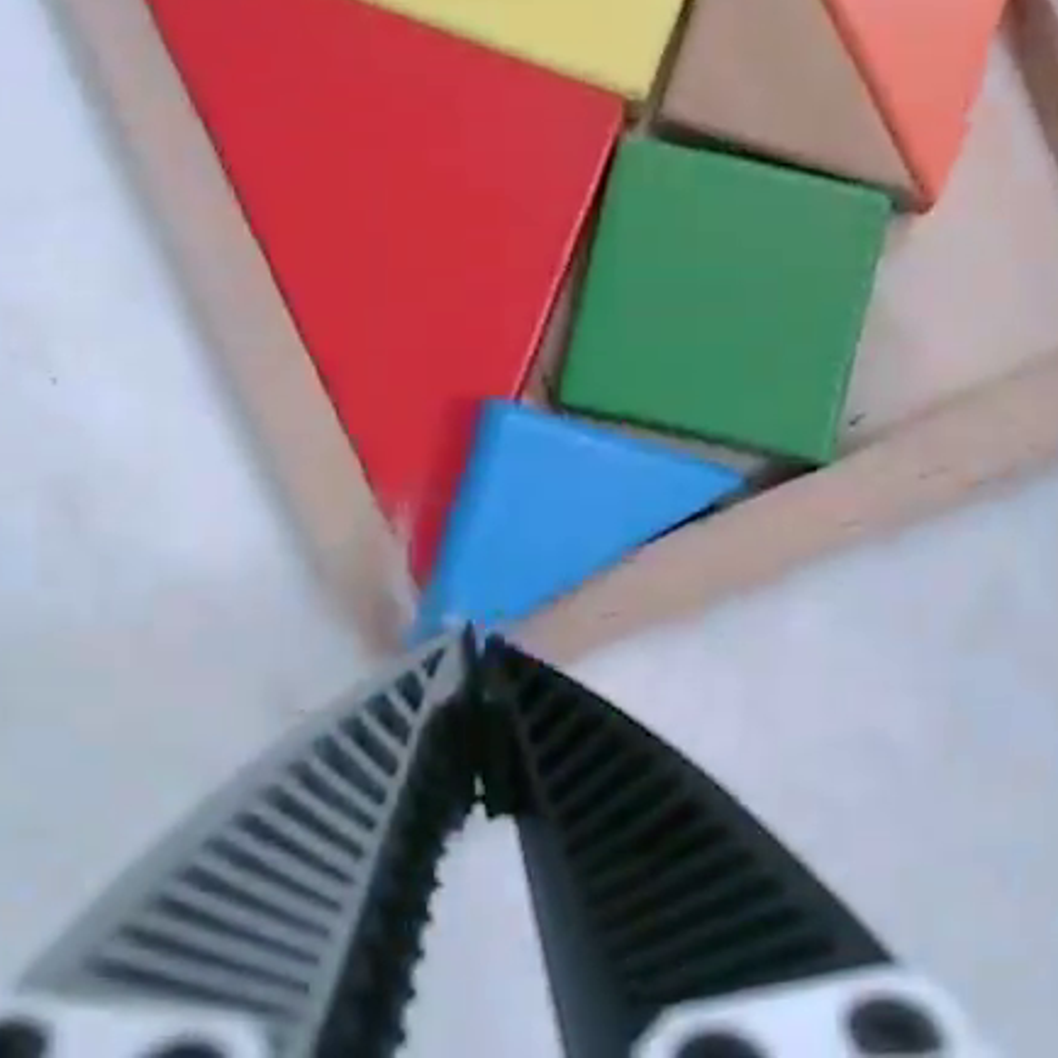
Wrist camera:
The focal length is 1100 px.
The span of the green square from edge to edge is 35 mm.
Along the camera's viewing axis, the green square is 138 mm out.
The picture puts the light blue triangle at (557, 513) at a depth of 140 mm.
The red triangle at (374, 203) is at a depth of 139 mm.
The estimated distance from the green square at (722, 296) to the red triangle at (374, 203) is 45 mm.
